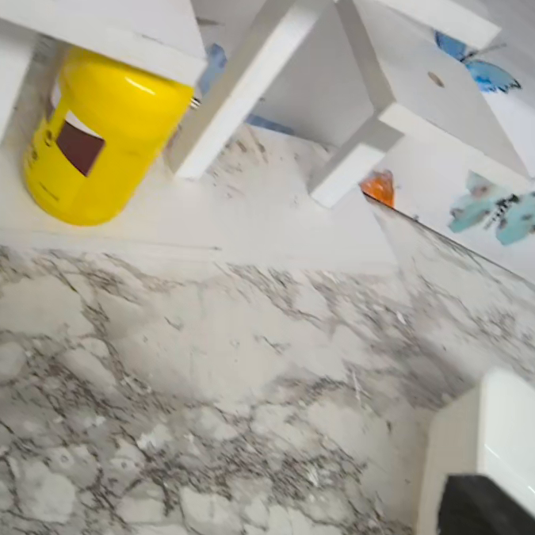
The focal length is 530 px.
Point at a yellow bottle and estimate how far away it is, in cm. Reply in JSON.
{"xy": [116, 112], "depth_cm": 27.5}
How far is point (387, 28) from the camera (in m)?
0.44
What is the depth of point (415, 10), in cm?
27.0
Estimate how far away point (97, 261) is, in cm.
35.3
